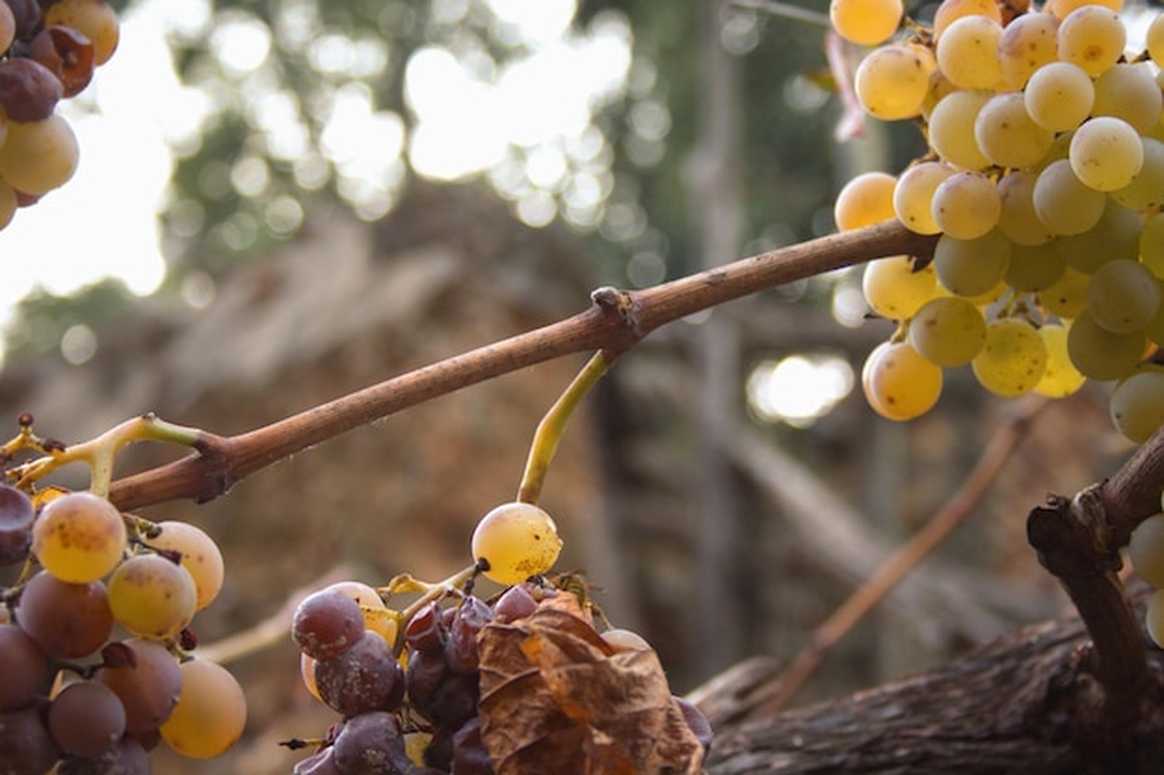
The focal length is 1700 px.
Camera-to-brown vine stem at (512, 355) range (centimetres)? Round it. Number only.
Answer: 29
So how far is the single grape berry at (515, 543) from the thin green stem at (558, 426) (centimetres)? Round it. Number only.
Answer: 3
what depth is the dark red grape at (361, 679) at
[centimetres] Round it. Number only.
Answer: 28
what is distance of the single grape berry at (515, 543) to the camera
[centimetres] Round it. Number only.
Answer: 29
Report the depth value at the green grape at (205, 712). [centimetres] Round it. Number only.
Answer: 27
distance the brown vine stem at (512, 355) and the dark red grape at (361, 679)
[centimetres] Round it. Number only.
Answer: 6
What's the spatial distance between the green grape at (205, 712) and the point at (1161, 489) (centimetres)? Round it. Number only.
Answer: 17
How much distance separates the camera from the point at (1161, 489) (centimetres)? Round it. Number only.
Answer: 30
